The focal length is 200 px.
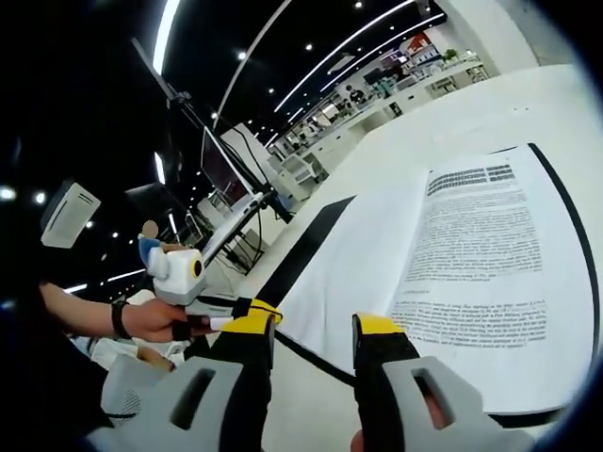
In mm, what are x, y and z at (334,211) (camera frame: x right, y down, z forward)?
(56, -44, 446)

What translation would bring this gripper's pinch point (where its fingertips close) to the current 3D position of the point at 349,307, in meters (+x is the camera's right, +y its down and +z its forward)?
(0.037, 0.017, 0.067)

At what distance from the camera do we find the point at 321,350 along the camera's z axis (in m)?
0.17

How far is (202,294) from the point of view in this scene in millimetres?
254

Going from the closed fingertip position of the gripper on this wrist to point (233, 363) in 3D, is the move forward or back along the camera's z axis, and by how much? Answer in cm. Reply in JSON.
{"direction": "back", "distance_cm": 6.8}

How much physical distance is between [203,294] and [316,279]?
0.17 meters

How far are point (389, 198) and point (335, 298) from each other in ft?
0.62

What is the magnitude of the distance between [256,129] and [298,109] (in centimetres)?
126.1

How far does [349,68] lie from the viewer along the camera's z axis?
4.23 m

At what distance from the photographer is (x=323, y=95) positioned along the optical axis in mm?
4630

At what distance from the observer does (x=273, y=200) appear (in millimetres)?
667

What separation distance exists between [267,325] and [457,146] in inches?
15.78

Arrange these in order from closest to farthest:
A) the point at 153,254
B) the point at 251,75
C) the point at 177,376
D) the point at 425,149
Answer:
the point at 177,376
the point at 153,254
the point at 425,149
the point at 251,75

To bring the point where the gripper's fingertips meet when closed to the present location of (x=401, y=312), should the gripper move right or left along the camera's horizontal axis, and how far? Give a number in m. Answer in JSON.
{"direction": "right", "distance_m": 0.073}

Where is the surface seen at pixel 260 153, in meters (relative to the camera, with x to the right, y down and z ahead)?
(-1.150, -1.833, 4.347)

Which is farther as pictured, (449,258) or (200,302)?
(200,302)

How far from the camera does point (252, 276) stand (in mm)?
487

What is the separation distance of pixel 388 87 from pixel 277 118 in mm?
3145

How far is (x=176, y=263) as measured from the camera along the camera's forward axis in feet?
0.71

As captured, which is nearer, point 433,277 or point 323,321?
point 433,277

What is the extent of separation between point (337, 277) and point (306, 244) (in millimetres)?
169

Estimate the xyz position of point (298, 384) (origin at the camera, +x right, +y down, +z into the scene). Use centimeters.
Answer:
(-1.1, 15.5, 15.6)

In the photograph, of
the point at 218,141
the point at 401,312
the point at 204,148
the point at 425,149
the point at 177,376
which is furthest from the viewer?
the point at 204,148

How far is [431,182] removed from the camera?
9.57 inches

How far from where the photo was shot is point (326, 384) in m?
0.14

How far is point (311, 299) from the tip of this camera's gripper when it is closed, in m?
0.13
